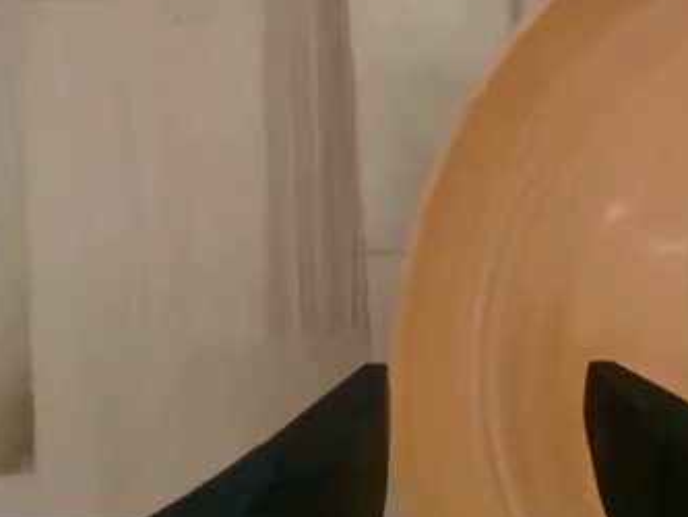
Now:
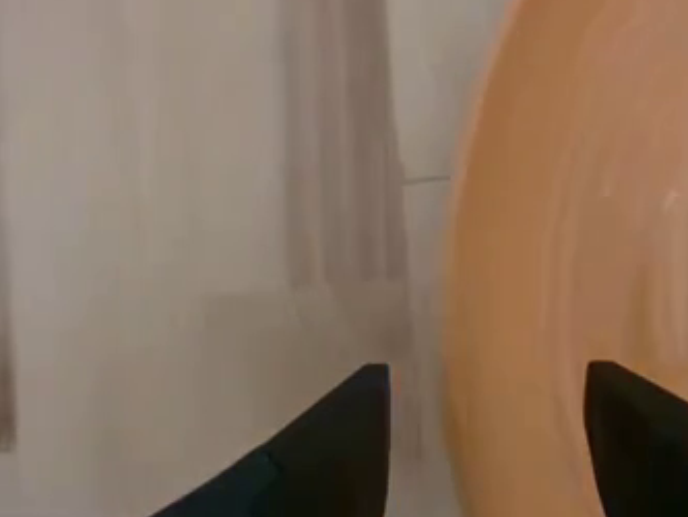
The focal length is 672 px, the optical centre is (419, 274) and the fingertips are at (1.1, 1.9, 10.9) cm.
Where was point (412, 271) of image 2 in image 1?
[372, 324]
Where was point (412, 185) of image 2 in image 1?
[375, 256]
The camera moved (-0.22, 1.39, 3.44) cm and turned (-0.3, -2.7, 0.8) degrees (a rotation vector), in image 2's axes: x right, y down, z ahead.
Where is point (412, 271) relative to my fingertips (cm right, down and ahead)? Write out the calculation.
In image 1: (372, 324)
Lens distortion: small
Corrected for the turn = (372, 324) rotated by (0.3, 2.7, -0.8) degrees = (404, 321)
Shift in y = 321 - 271 = 50 px
Pixels from centre = 321 - 274 = 47 px
Depth = (focal length · move down - pixels from centre · move ahead) / shift = (672 · 1.39 - 47 · 3.44) / 50 = (934.08 - 161.68) / 50 = 772.4 / 50 = 15.4 cm
Right of the camera = (x - centre x) · depth / focal length = (412 - 419) · 15.4 / 672 = -0.2 cm
Down from the camera = (y - centre y) · depth / focal length = (271 - 274) · 15.4 / 672 = -0.1 cm
Offset = (right, down, depth) - fingertips = (-0.2, -0.1, 15.4) - (1.1, 1.9, 10.9) = (-1.3, -2.0, 4.5) cm
Between the fingers? no
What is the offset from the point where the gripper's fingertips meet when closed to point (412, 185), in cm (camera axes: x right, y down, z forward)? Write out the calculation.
In image 1: (375, 256)
Lens distortion: small
Corrected for the turn = (375, 256) rotated by (0.3, 2.7, -0.8) degrees = (406, 253)
Shift in y = 253 - 185 = 68 px
Pixels from centre = 253 - 274 = -21 px
Depth = (focal length · move down - pixels from centre · move ahead) / shift = (672 · 1.39 - (-21) · 3.44) / 68 = (934.08 - (-72.24)) / 68 = 1006.32 / 68 = 14.8 cm
Right of the camera = (x - centre x) · depth / focal length = (412 - 419) · 14.8 / 672 = -0.2 cm
Down from the camera = (y - centre y) · depth / focal length = (185 - 274) · 14.8 / 672 = -2.0 cm
Offset = (right, down, depth) - fingertips = (-0.2, -2.0, 14.8) - (1.1, 1.9, 10.9) = (-1.3, -3.9, 3.9) cm
Between the fingers? no
